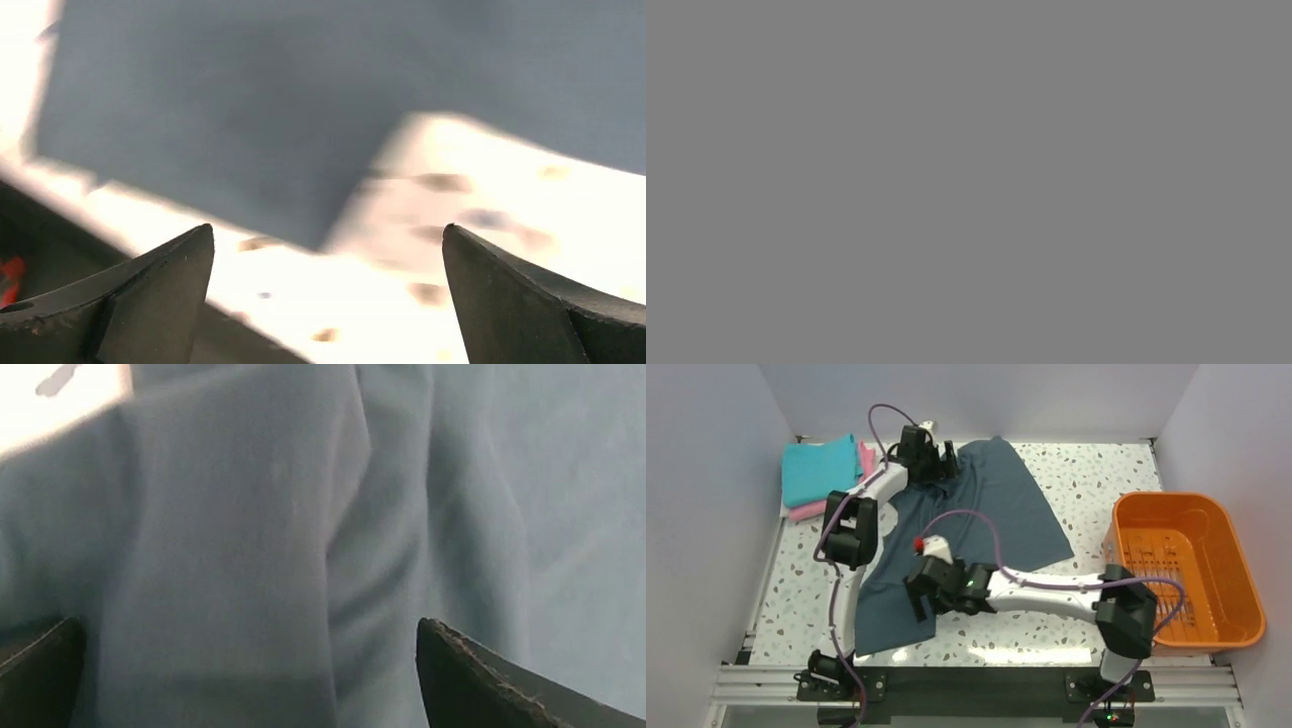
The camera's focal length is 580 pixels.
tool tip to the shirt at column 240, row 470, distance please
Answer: 1.6 inches
